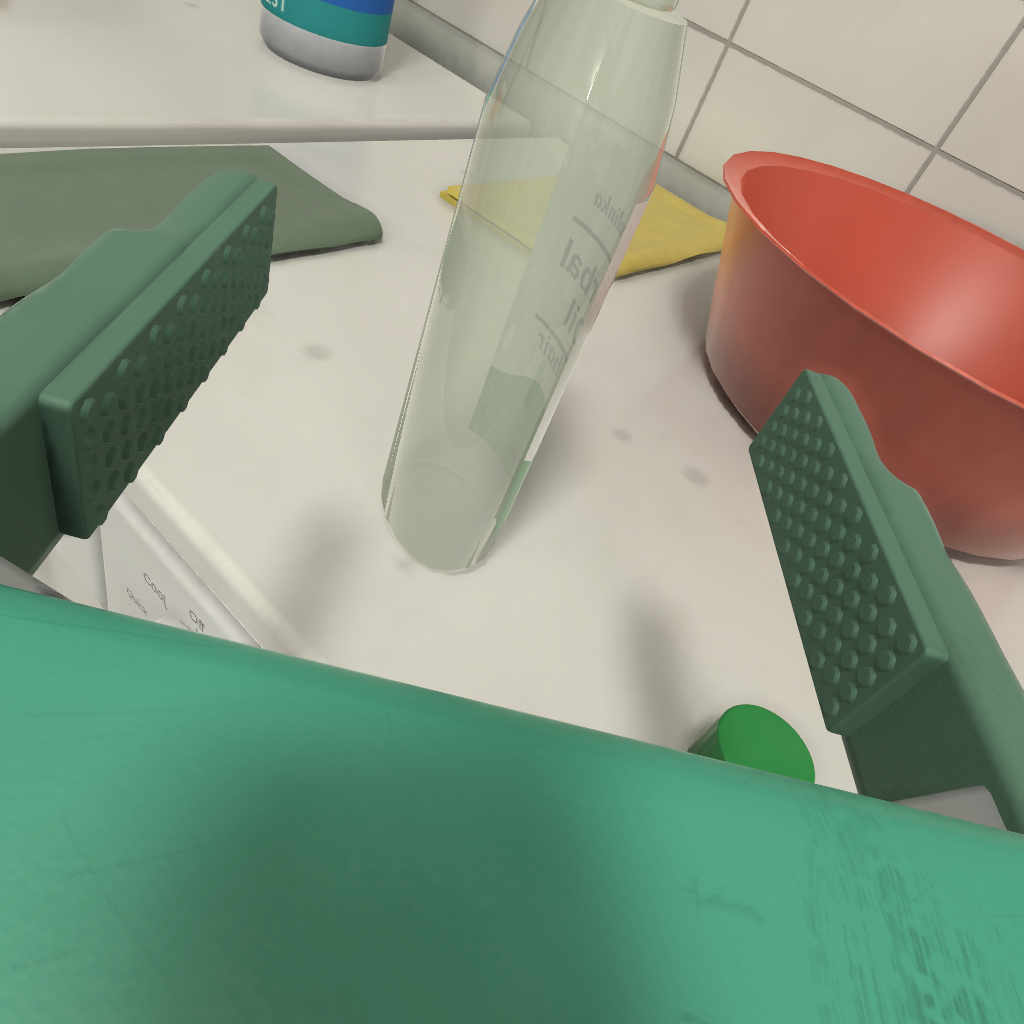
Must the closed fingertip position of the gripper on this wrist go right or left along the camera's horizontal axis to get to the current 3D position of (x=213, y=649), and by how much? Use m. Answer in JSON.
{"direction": "left", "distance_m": 0.025}

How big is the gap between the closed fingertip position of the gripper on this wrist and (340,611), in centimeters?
13.7

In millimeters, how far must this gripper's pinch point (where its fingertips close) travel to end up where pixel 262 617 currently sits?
145

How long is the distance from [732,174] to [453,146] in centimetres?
28.6

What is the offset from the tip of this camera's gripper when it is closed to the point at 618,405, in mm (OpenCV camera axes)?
(53, -23, 251)

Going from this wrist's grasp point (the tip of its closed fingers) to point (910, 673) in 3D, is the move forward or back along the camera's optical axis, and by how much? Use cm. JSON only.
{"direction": "back", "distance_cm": 4.7}

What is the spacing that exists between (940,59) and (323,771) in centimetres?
69.3

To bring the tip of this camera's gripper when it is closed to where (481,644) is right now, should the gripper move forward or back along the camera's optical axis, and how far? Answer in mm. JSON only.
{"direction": "forward", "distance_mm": 108}

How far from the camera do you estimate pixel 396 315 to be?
385 mm

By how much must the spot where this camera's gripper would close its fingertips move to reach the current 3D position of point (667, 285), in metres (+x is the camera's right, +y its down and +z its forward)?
(0.112, -0.135, 0.396)

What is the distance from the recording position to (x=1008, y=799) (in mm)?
79

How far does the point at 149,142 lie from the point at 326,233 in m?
0.166

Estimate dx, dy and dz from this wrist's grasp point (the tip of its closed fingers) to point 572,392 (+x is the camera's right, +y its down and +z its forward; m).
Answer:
(0.028, -0.029, 0.245)

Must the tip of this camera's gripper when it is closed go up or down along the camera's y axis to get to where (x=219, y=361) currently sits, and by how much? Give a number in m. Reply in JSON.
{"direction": "up", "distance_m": 0.030}

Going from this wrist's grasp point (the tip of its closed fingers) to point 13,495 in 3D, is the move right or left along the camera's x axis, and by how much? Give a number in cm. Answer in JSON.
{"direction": "left", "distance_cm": 5.8}

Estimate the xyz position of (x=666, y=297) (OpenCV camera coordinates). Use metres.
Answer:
(0.113, -0.156, 0.521)

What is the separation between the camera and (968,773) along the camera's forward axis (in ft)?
0.279

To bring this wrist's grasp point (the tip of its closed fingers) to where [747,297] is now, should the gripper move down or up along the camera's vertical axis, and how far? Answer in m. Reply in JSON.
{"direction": "up", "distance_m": 0.079}

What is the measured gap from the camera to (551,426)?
0.358 meters

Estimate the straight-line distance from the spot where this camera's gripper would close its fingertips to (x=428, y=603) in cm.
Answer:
13.7
